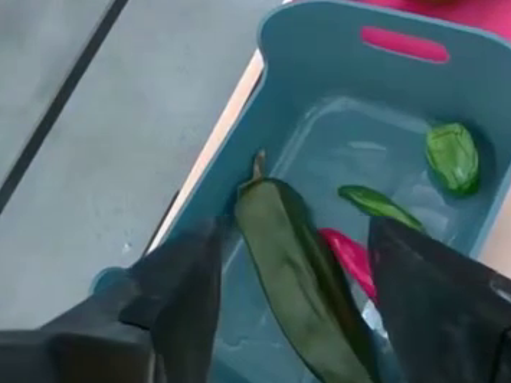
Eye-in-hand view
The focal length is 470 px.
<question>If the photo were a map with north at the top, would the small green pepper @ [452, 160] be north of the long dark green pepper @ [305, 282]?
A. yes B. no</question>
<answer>A. yes</answer>
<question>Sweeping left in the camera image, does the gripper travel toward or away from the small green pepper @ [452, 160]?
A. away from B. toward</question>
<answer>A. away from</answer>
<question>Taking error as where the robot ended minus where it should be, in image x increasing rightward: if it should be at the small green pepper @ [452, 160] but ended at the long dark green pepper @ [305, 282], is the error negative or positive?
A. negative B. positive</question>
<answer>A. negative</answer>
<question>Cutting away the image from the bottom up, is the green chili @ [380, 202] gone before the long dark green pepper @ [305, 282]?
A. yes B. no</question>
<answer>B. no</answer>
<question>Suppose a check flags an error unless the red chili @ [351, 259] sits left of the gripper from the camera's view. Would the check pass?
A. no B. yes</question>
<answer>A. no</answer>
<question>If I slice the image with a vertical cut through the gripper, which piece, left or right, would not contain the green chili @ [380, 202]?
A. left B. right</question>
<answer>A. left</answer>
